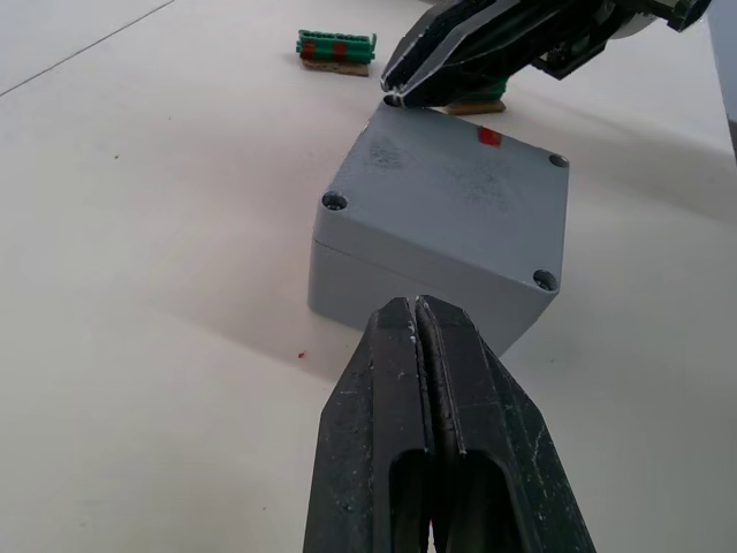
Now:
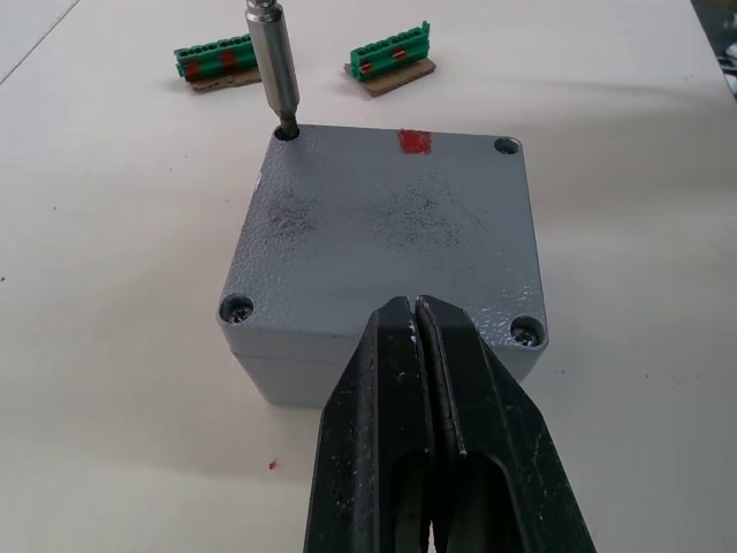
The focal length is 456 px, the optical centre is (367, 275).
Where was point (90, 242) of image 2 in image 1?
[195, 150]
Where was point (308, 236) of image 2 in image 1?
[396, 172]
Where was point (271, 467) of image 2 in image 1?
[300, 356]
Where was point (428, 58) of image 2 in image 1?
[501, 100]
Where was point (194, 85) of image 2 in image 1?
[305, 62]
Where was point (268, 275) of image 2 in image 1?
[362, 187]
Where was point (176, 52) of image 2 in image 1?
[300, 31]
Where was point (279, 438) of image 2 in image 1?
[314, 335]
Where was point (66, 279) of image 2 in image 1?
[170, 170]
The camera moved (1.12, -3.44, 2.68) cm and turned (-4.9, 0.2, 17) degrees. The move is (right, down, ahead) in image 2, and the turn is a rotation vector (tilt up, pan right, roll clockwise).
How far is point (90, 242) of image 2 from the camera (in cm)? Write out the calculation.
Same point in image 1: (195, 150)
Lens distortion: small
With the camera's turn undone = (195, 150) rotated by (4.9, -0.2, -17) degrees = (154, 165)
Disparity in y = 165 - 242 = -77 px
Pixels from centre = 165 - 275 = -110 px
Depth = (focal length · move down - pixels from centre · move ahead) / disparity = (456 · (-3.44) - (-110) · 2.68) / (-77) = (-1568.64 - (-294.8)) / (-77) = -1273.84 / (-77) = 16.5 cm
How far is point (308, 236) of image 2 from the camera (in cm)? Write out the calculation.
Same point in image 1: (396, 172)
Lens distortion: small
With the camera's turn undone = (396, 172) rotated by (4.9, -0.2, -17) degrees = (357, 127)
Disparity in y = 127 - 236 = -109 px
Pixels from centre = 127 - 275 = -148 px
Depth = (focal length · move down - pixels from centre · move ahead) / disparity = (456 · (-3.44) - (-148) · 2.68) / (-109) = (-1568.64 - (-396.64)) / (-109) = -1172 / (-109) = 10.8 cm
